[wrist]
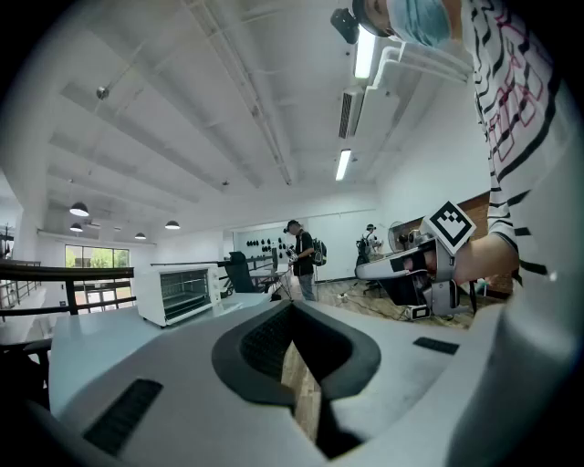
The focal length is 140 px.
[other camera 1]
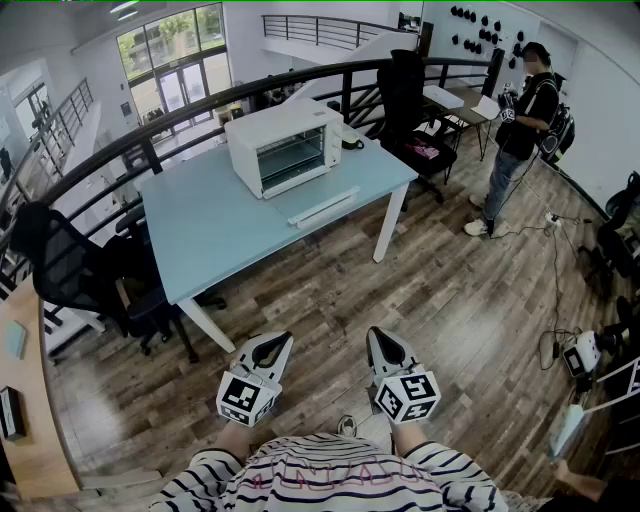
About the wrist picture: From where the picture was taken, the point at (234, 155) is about 3.2 m away.
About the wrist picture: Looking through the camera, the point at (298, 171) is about 4.2 m away.
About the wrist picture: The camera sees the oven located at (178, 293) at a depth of 0.7 m.
